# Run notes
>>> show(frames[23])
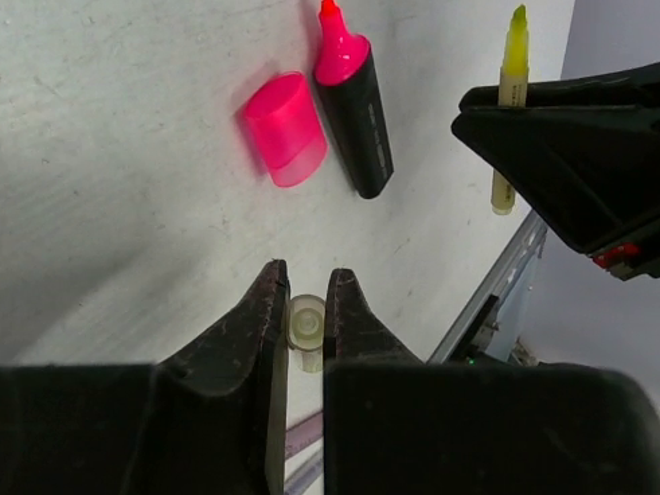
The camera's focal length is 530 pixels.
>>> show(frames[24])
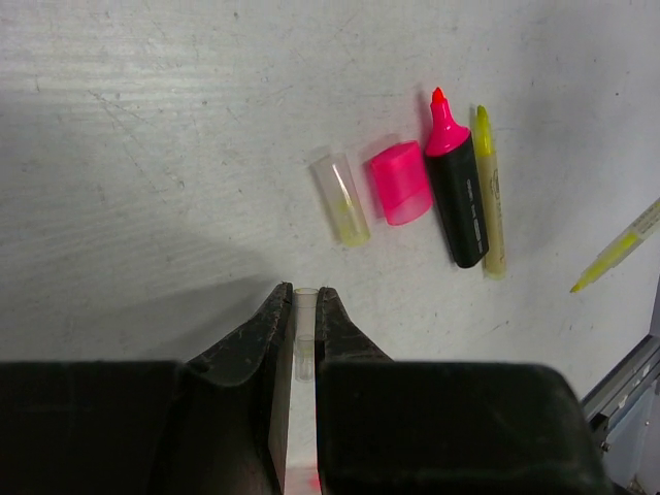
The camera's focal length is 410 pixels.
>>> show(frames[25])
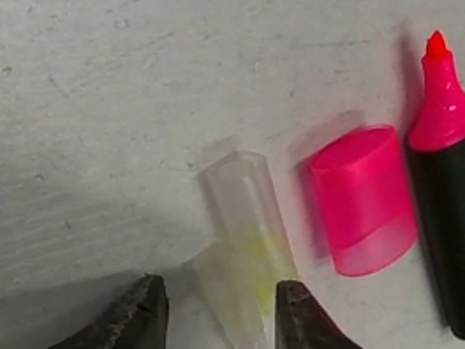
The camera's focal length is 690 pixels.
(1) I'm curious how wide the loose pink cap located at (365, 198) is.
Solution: 2.6 cm
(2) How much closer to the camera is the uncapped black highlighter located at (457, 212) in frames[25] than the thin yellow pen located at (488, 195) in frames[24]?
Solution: 3.1 cm
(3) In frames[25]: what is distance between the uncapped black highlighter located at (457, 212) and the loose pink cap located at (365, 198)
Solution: 3.9 cm
